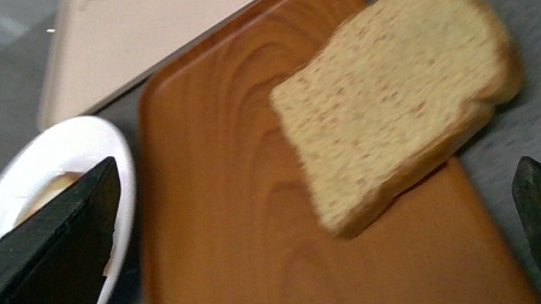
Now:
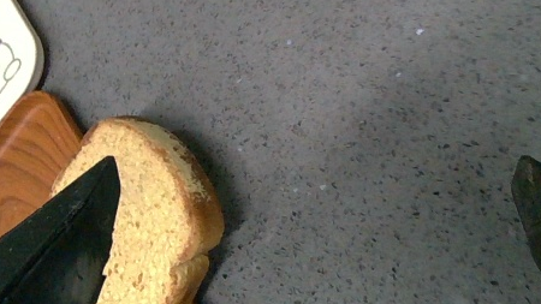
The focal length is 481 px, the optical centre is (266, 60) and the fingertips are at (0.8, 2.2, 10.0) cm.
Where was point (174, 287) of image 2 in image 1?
[461, 117]
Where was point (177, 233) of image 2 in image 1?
[480, 71]
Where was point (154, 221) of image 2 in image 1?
[453, 60]
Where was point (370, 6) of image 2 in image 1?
out of view
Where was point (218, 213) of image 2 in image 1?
[520, 72]
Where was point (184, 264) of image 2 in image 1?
[478, 101]
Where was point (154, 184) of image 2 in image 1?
[463, 29]
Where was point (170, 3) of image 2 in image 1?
out of view
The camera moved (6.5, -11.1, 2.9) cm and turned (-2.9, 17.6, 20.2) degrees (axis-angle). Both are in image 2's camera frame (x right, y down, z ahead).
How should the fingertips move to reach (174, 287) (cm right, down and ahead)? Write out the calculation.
In image 1: (461, 117)
Lens distortion: small
With the camera's turn undone = (461, 117) rotated by (2.9, -17.6, -20.2) degrees = (309, 49)
Disparity in y = 49 - 287 = -238 px
Pixels from centre = 49 - 60 = -11 px
Depth = (focal length * move down - pixels from centre * move ahead) / disparity = (481 * (-11.1) - (-11) * 2.9) / (-238) = (-5339.1 - (-31.9)) / (-238) = -5307.2 / (-238) = 22.3 cm
Right of the camera = (x - centre x) * depth / focal length = (174 - 266) * 22.3 / 481 = -4.3 cm
Down from the camera = (y - centre y) * depth / focal length = (287 - 60) * 22.3 / 481 = 10.5 cm
From the fingertips = (right, down, depth) - fingertips = (-4.3, 10.5, 22.3) - (0.8, 2.2, 10.0) = (-5.1, 8.3, 12.3) cm
Is that point where the fingertips would close? no
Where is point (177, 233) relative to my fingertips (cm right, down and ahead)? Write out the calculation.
In image 1: (480, 71)
Lens distortion: small
With the camera's turn undone = (480, 71) rotated by (2.9, -17.6, -20.2) degrees = (310, 3)
Disparity in y = 3 - 233 = -230 px
Pixels from centre = 3 - 60 = -57 px
Depth = (focal length * move down - pixels from centre * move ahead) / disparity = (481 * (-11.1) - (-57) * 2.9) / (-230) = (-5339.1 - (-165.3)) / (-230) = -5173.8 / (-230) = 22.5 cm
Right of the camera = (x - centre x) * depth / focal length = (177 - 266) * 22.5 / 481 = -4.2 cm
Down from the camera = (y - centre y) * depth / focal length = (233 - 60) * 22.5 / 481 = 8.1 cm
From the fingertips = (right, down, depth) - fingertips = (-4.2, 8.1, 22.5) - (0.8, 2.2, 10.0) = (-5.0, 5.9, 12.5) cm
Is that point where the fingertips would close? no
